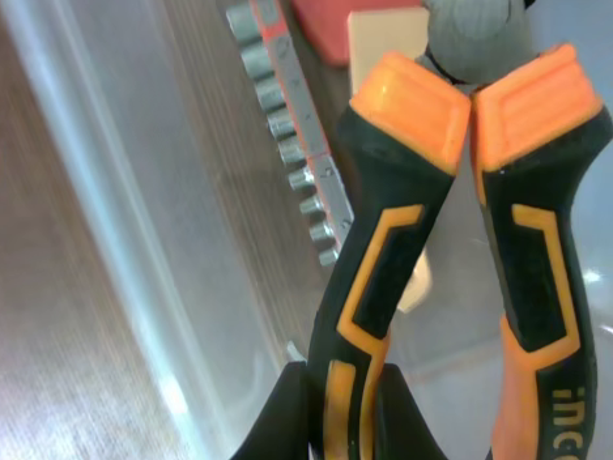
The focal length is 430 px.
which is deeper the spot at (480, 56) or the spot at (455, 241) spot at (455, 241)
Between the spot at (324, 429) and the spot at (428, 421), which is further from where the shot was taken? spot at (428, 421)
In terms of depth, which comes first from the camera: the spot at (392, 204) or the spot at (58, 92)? spot at (392, 204)
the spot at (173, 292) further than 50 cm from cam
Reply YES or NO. NO.
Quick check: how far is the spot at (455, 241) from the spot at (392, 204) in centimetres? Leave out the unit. 15.1
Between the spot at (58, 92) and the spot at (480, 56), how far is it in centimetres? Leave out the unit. 18.4
